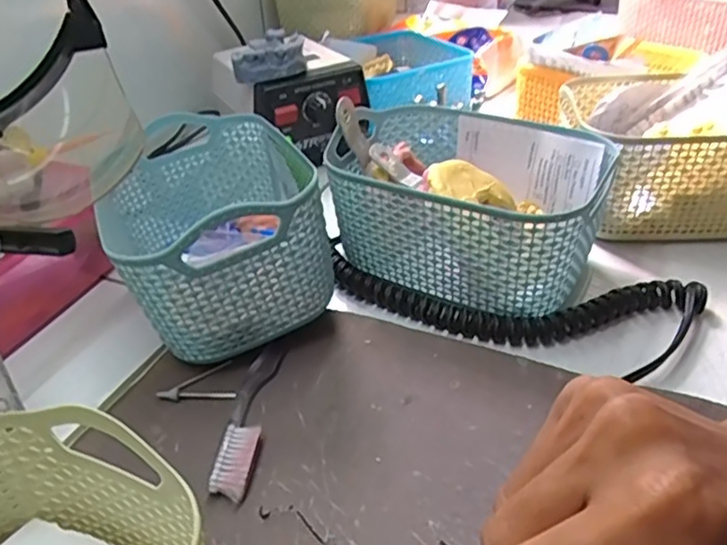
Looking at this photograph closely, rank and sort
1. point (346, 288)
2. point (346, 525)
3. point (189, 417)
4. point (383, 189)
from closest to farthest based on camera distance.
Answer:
point (346, 525) < point (189, 417) < point (383, 189) < point (346, 288)

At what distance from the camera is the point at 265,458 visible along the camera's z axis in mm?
303

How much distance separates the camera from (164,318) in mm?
325

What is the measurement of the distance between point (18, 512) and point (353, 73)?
1.367 feet

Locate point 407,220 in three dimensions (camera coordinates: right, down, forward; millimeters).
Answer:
(26, -30, 362)

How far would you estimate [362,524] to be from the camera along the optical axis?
0.894 feet

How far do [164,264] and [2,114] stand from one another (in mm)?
208

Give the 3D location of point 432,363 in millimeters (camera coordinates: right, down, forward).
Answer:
(39, 51, 349)

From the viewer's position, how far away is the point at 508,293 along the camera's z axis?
1.167ft

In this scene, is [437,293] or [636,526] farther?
[437,293]

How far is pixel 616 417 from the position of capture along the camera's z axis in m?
0.168

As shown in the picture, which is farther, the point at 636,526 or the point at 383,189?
the point at 383,189

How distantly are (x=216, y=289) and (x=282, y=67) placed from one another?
0.852 feet

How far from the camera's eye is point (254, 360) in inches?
13.82

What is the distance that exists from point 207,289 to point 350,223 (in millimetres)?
116

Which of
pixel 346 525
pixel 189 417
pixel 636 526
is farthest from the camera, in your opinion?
pixel 189 417

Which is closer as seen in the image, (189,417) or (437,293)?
(189,417)

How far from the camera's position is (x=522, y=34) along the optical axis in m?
0.934

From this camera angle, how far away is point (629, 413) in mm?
168

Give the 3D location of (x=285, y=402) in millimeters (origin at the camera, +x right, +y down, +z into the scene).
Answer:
(-42, 69, 333)

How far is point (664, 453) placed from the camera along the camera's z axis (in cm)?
15.8

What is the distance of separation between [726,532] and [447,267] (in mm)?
231

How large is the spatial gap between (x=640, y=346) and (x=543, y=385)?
7.3 cm
